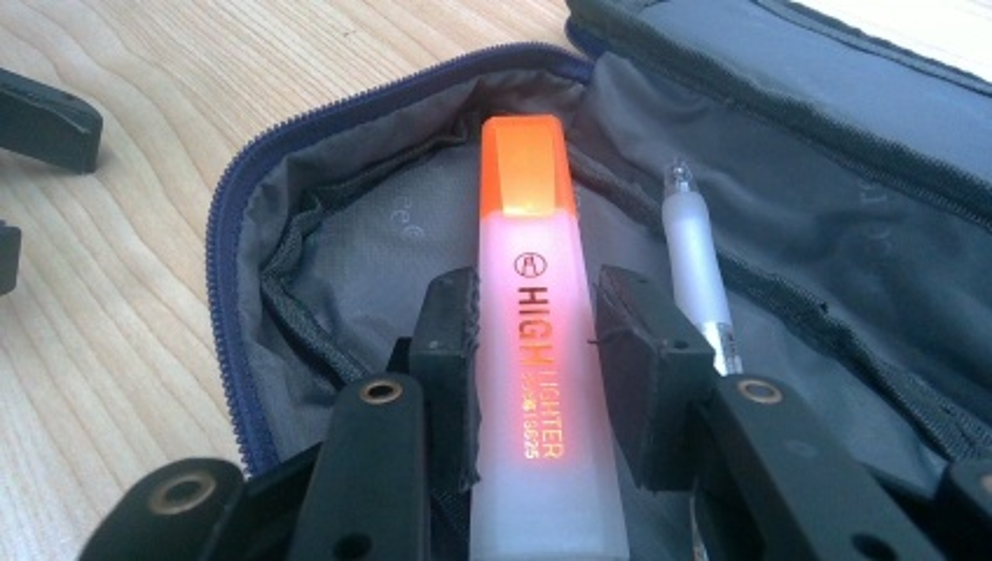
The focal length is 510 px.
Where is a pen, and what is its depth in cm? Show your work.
Pixel: (696, 262)
Edge pixels: (671, 275), (717, 265)
Apparent size = √((717 - 671)² + (275 - 265)²) = 47 px
Real size ≈ 1.1 cm
Distance = focal length × real size / apparent size = 510 × 1.1 / 47 = 11.9 cm
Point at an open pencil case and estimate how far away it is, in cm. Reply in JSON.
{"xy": [352, 234], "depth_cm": 14.2}
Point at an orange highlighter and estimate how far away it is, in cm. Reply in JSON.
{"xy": [527, 340], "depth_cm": 9.2}
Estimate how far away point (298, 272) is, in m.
0.132
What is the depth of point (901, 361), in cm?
12.5
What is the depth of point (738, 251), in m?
0.141
